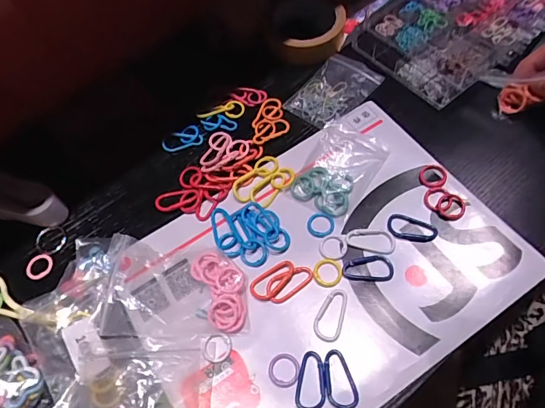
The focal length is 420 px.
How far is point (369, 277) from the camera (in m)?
0.379
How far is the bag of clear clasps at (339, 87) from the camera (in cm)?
47.8
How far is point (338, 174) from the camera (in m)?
0.422
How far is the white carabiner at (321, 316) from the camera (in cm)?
36.3
